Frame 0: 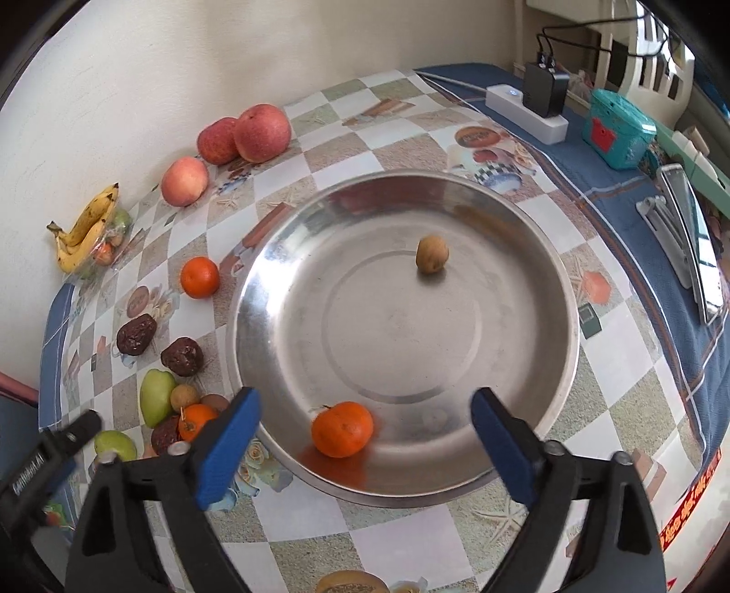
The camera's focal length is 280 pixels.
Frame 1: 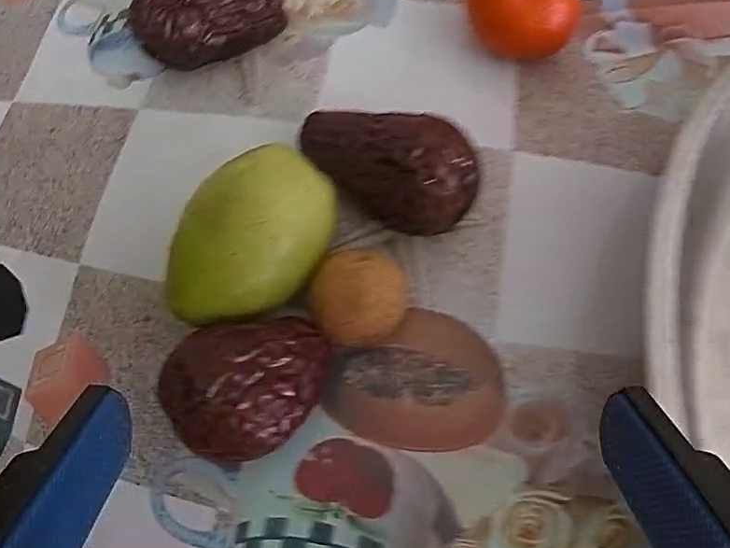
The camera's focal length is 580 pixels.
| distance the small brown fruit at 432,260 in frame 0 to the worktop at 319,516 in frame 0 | 19.3 cm |
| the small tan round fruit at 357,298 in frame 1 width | 2.6 cm |
